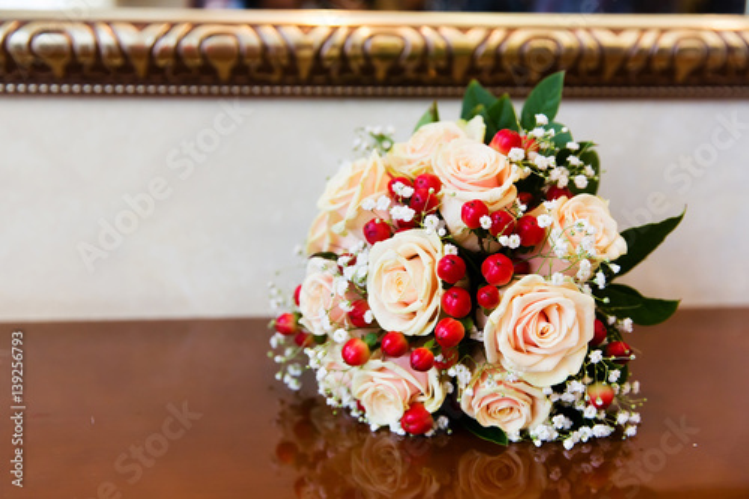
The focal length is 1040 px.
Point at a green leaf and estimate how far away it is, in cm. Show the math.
Location: (635, 304)
Edges: (595, 294), (673, 313)
Apparent size = sqrt((673 - 595)^2 + (313 - 294)^2) = 80 px
Actual size ≈ 5.1 cm
Depth = focal length * actual size / apparent size = 1040 * 5.1 / 80 = 66.3 cm
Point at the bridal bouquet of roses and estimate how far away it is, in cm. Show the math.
Location: (472, 280)
Edges: (274, 289), (676, 301)
Apparent size = sqrt((676 - 274)^2 + (301 - 289)^2) = 402 px
Actual size ≈ 24.0 cm
Depth = focal length * actual size / apparent size = 1040 * 24.0 / 402 = 62.1 cm
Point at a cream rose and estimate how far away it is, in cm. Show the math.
Location: (472, 183)
Edges: (465, 245), (477, 141)
Apparent size = sqrt((477 - 465)^2 + (245 - 141)^2) = 105 px
Actual size ≈ 6.2 cm
Depth = focal length * actual size / apparent size = 1040 * 6.2 / 105 = 61.4 cm
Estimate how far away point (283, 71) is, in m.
0.76
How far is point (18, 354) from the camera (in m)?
0.73
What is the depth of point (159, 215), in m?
0.80
